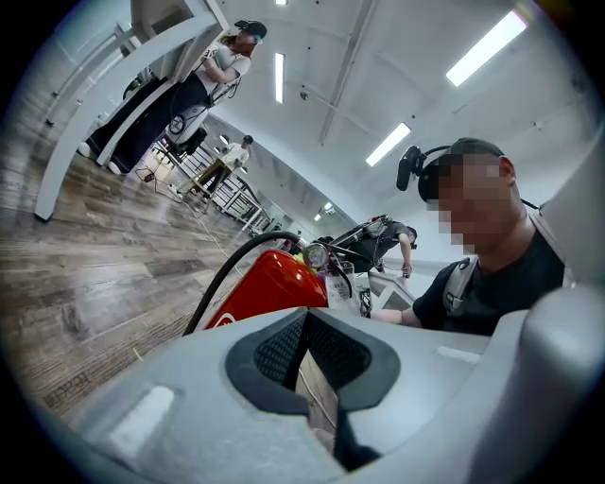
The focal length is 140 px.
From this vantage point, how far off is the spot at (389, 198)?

Roughly 354.0 cm from the viewpoint.

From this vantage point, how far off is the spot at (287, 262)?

Roughly 19.8 cm from the viewpoint.

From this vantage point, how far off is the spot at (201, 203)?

Roughly 210.7 cm from the viewpoint.

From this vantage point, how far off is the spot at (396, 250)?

Roughly 247.5 cm from the viewpoint.

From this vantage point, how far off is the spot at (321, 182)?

Roughly 384.1 cm from the viewpoint.

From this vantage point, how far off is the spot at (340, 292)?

Roughly 21.6 cm from the viewpoint.

